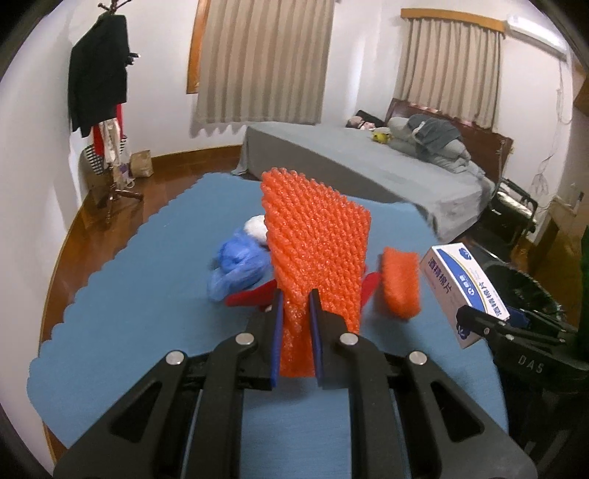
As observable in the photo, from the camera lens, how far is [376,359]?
64 mm

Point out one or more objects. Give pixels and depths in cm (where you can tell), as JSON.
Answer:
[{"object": "grey bed", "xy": [368, 170], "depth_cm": 101.7}, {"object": "blue table", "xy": [147, 295], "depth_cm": 24.0}, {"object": "orange foam net sheet", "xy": [317, 240]}, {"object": "blue plastic bag", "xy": [239, 265], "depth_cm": 26.4}]

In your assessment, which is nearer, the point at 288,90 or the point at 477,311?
the point at 477,311

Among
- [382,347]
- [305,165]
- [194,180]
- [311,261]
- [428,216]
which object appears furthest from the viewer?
[194,180]

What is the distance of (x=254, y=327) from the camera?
0.279 ft

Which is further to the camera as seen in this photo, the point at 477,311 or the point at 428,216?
the point at 428,216

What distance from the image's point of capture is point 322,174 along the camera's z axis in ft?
3.956

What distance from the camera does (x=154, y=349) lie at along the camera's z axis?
18.5 centimetres

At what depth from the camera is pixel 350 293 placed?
0.130 metres

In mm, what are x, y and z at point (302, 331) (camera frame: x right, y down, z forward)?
(3, 45, 107)

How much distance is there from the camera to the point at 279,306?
0.325ft

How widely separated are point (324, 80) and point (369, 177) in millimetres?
2230

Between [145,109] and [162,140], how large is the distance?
414 millimetres

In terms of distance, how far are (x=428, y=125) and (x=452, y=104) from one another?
1.173 meters

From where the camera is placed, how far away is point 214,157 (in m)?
2.272

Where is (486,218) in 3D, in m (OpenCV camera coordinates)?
(1.921, -0.230, 1.669)

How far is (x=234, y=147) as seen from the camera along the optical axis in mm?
2332

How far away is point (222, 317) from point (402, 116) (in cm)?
332.2
